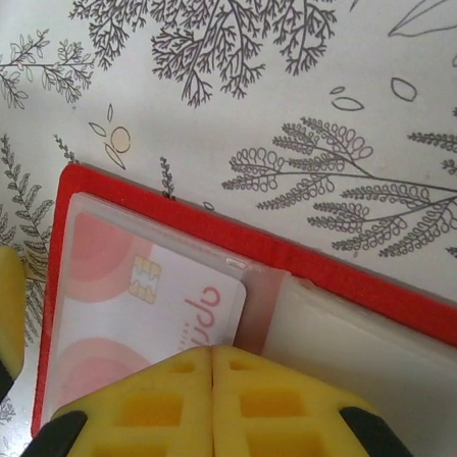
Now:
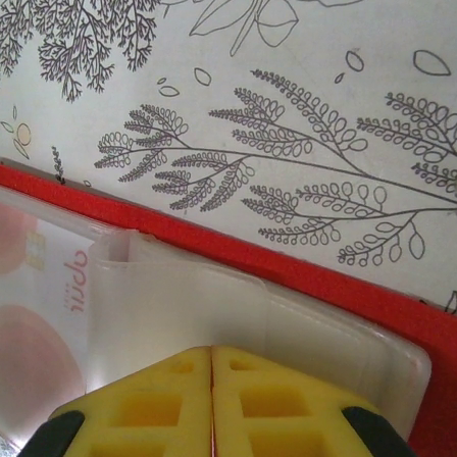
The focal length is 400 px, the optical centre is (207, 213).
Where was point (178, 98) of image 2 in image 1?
[360, 113]
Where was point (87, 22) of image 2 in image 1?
[228, 11]
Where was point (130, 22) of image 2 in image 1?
[295, 14]
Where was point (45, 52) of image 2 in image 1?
[161, 44]
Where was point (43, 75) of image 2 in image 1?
[156, 72]
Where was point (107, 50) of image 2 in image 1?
[256, 46]
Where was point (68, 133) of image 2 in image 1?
[187, 143]
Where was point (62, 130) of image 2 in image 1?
[178, 139]
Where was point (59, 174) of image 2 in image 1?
[168, 192]
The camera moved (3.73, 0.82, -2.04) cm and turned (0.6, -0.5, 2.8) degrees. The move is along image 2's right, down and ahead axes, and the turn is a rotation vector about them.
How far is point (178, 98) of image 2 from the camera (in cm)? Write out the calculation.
Same point in image 1: (360, 113)
Lens distortion: small
Without the rotation = (360, 113) rotated by (-0.6, 0.5, -2.8) degrees = (359, 110)
Disparity in x = 359 - 178 = 181 px
Pixels from centre = 359 - 207 = 152 px
Depth = (focal length * move right - pixels from centre * move ahead) / disparity = (400 * 3.73 - 152 * (-2.04)) / 181 = (1492 - (-310.08)) / 181 = 1802.08 / 181 = 10.0 cm
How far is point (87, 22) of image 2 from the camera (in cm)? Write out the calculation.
Same point in image 1: (228, 11)
Lens distortion: small
Without the rotation = (228, 11) rotated by (-0.6, 0.5, -2.8) degrees = (222, 15)
Disparity in x = 222 - 87 = 135 px
Pixels from centre = 222 - 207 = 15 px
Depth = (focal length * move right - pixels from centre * move ahead) / disparity = (400 * 3.73 - 15 * (-2.04)) / 135 = (1492 - (-30.6)) / 135 = 1522.6 / 135 = 11.3 cm
